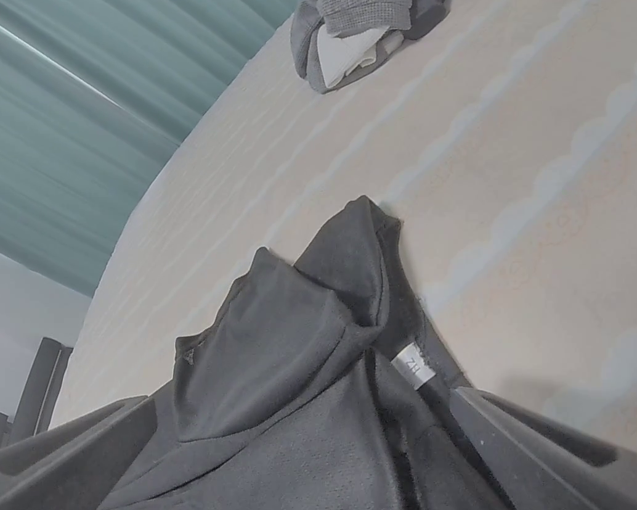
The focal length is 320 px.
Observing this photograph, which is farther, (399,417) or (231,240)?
(231,240)

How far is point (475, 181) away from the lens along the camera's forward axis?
160mm

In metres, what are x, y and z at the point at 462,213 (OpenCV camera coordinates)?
(0.075, -0.021, 0.158)

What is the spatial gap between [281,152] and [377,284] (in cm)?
26.1

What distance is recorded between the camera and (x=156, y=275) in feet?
1.681

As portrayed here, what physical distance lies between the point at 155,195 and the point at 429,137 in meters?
1.113

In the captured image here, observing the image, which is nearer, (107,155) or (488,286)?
(488,286)

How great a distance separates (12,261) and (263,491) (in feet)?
9.480

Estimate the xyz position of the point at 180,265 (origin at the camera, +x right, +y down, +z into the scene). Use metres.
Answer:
(-0.199, 0.016, 0.438)

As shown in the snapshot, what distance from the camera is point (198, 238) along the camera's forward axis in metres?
0.434

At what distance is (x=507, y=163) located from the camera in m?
0.149

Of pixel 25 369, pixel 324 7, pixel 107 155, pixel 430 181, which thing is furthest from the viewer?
pixel 25 369

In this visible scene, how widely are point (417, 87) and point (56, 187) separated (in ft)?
7.162

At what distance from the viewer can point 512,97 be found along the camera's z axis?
0.162 m

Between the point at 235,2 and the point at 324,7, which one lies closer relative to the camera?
the point at 324,7

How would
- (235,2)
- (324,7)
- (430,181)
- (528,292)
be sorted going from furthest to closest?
(235,2)
(324,7)
(430,181)
(528,292)

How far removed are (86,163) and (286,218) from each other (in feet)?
6.162

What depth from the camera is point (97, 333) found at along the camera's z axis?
28.21 inches

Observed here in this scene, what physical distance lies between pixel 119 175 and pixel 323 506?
1.993 m

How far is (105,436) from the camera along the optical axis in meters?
0.061

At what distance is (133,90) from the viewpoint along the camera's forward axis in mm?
1329

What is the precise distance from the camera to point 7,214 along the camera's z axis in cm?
158.7

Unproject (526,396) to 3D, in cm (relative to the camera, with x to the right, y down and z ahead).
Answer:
(7.6, 5.2, 10.1)
